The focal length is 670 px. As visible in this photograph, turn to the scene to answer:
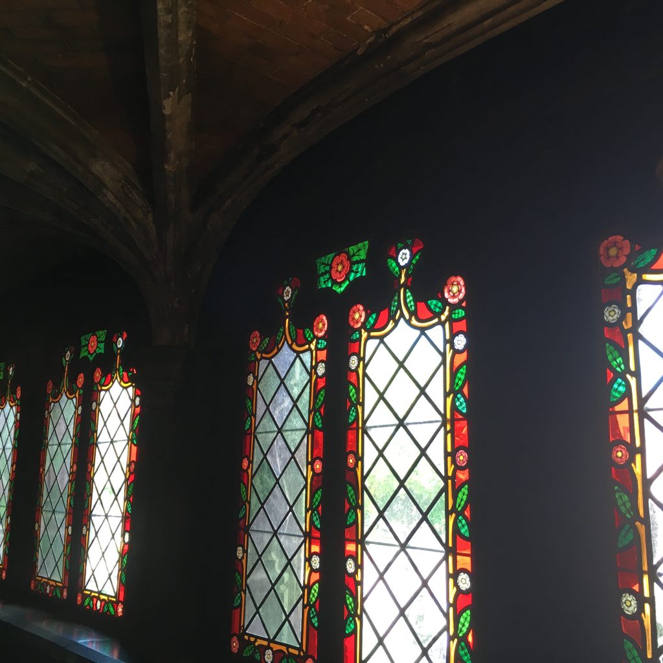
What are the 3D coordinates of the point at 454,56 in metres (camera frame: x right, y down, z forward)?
(0.55, -1.24, 3.04)

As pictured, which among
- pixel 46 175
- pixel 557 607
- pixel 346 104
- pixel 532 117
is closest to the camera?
pixel 557 607

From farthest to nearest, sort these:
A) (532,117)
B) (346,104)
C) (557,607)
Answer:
1. (346,104)
2. (532,117)
3. (557,607)

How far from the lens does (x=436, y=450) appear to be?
2820 millimetres

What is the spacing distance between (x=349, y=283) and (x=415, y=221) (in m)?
0.49

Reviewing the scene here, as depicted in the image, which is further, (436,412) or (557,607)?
(436,412)

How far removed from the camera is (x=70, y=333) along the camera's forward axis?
223 inches

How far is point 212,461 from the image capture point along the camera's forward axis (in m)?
4.04

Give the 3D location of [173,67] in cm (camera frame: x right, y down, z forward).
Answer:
(-73, -123, 312)

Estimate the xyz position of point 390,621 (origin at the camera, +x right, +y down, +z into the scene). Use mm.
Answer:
(250, 1238, 2869)

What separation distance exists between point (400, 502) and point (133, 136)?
2.53 metres

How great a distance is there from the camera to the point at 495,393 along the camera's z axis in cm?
264

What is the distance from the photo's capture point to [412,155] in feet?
10.6

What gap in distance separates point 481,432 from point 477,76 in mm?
1559

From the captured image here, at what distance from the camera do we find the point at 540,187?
104 inches

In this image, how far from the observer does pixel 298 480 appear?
11.4ft

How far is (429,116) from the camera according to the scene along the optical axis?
3.17 metres

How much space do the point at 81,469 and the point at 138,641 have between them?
1514mm

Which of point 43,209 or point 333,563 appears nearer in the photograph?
point 333,563

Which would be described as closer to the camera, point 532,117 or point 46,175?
point 532,117

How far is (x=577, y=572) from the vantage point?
227 cm

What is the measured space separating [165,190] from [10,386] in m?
3.45

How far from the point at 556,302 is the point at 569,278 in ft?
0.32
